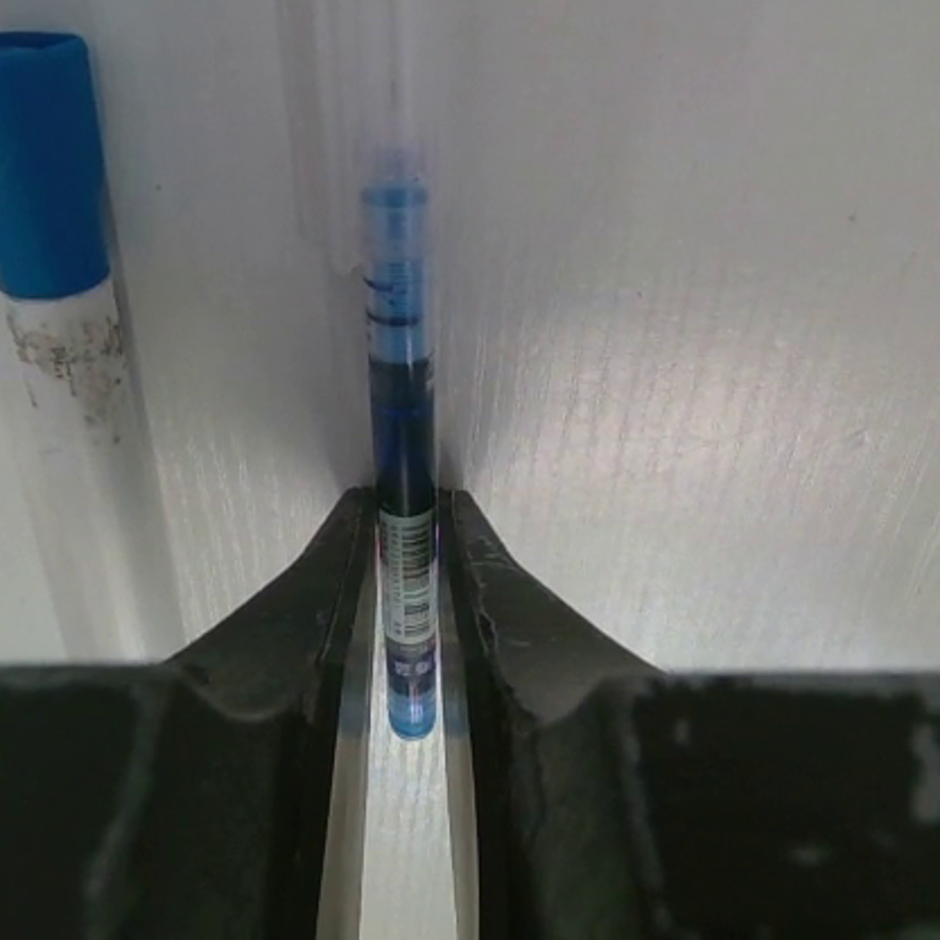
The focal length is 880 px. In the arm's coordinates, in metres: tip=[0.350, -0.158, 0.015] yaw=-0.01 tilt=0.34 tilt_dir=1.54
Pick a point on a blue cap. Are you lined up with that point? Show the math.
Blue cap: pixel (16, 86)
Going straight down, the gripper lands at: (400, 508)
Error right in the picture ≈ -0.043 m
Error up in the picture ≈ 0.073 m
Picture right, in the arm's axes = (cos(yaw), sin(yaw)) = (cos(-0.01), sin(-0.01)) = (1.000, -0.010)
Picture up, in the arm's axes = (-sin(yaw), cos(yaw)) = (0.010, 1.000)
Move = error right × picture right + error up × picture up = -0.043 × (1.000, -0.010) + 0.073 × (0.010, 1.000) = (-0.042, 0.073) m
Goal = tip + move = (0.350, -0.158) + (-0.042, 0.073) = (0.308, -0.085) m
Length of the move = √((-0.042)² + 0.073²) = 0.084 m
Lined up (within 0.02 m)? 0.084 ≥ 0.02, so no
